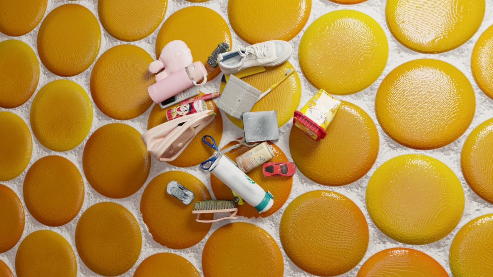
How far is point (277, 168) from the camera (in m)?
1.114
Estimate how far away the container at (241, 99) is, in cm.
112.7
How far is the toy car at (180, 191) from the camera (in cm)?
120.3
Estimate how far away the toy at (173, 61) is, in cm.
120.6
